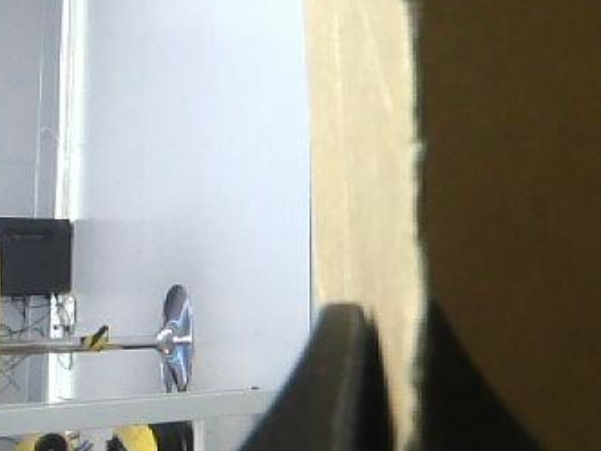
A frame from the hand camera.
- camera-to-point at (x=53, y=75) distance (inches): 163.8
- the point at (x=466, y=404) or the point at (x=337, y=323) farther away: point at (x=337, y=323)
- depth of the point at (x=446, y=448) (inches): 3.3
